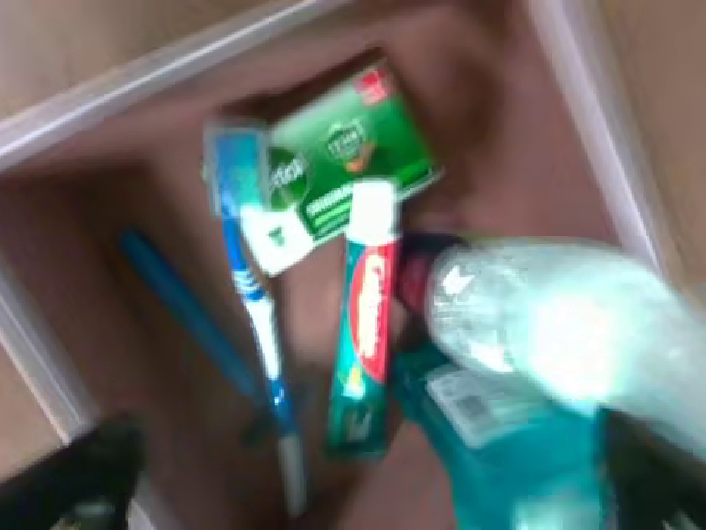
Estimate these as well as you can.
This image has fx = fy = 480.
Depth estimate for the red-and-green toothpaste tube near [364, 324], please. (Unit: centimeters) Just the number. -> 21.0
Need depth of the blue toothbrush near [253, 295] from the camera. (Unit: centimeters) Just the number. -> 20.6
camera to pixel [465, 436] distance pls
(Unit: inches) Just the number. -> 5.9
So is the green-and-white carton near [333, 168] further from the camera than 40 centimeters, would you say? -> No.
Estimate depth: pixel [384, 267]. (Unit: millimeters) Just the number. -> 201
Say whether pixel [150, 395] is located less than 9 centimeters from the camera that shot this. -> No.
